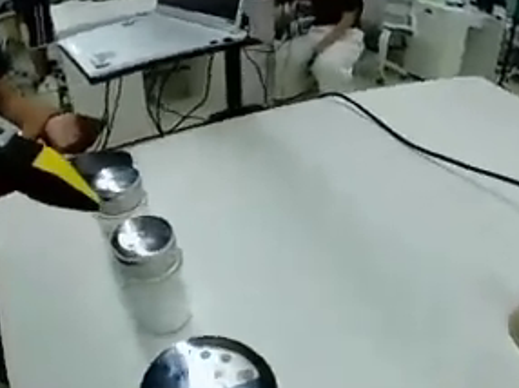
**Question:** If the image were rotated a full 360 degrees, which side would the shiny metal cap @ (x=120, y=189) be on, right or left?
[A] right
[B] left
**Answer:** [B]

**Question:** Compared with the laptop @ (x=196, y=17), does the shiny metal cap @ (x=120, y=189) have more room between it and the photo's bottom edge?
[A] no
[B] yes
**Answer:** [A]

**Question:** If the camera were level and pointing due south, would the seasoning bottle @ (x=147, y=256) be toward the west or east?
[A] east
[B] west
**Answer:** [A]

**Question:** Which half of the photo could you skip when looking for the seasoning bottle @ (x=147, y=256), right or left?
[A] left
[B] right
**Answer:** [B]

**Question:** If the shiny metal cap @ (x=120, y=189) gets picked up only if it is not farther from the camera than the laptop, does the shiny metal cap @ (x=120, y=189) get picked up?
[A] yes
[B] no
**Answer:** [A]

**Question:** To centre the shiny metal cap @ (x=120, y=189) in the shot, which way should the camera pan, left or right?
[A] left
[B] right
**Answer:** [A]

